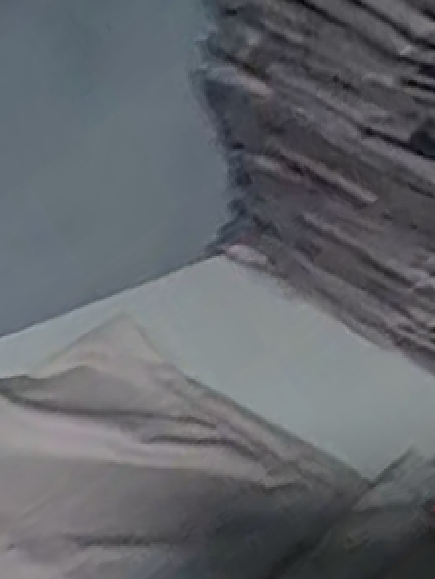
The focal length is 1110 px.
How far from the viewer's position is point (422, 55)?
66.9 centimetres

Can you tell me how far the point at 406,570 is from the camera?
0.569 metres

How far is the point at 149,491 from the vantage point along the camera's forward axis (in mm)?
651

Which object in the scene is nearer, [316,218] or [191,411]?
[191,411]

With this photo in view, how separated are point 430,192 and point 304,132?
0.122m

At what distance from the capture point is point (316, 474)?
65.4 cm

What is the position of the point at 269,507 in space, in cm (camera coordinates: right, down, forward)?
(2.9, 12.3, 62.0)

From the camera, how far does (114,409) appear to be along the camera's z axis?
0.727 meters

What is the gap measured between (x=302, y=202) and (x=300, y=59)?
0.109 metres

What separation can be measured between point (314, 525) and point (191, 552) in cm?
6.9

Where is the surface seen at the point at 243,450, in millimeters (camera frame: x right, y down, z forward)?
(16, 100, 681)

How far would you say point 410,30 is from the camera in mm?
675

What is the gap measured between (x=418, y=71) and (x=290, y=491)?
0.864ft

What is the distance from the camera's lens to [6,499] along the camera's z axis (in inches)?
25.51

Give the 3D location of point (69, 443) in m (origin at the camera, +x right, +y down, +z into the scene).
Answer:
(-0.091, 0.095, 0.690)

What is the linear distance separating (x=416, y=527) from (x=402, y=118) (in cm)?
25.4

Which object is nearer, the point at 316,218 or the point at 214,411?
the point at 214,411

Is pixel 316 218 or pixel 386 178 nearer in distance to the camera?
pixel 386 178

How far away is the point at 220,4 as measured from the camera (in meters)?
0.800

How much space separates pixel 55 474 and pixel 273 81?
0.311 metres

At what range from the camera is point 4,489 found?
2.145ft
